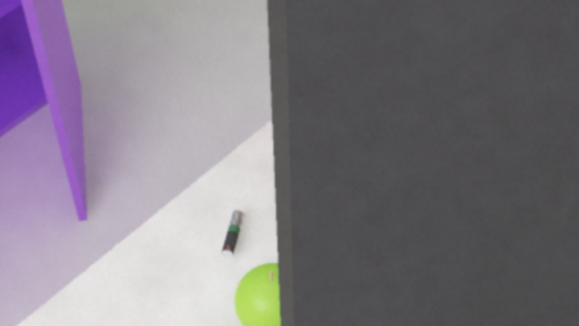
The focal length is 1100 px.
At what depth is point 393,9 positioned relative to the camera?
525 mm

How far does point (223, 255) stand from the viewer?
2.986ft

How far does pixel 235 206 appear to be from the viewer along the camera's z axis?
3.113ft

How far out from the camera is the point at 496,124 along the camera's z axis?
58.4 centimetres

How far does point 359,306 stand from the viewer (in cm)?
70.8

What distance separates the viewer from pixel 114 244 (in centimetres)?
180.0
